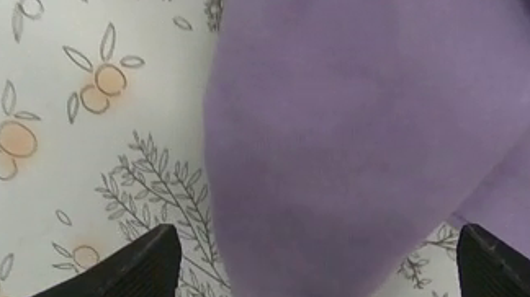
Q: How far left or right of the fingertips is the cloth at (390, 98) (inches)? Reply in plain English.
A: The TCP must translate sideways to align with the cloth at (390, 98), by 0.7 in right.
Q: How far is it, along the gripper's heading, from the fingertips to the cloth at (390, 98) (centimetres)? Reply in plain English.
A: The approach depth from the fingertips to the cloth at (390, 98) is about 4.0 cm.
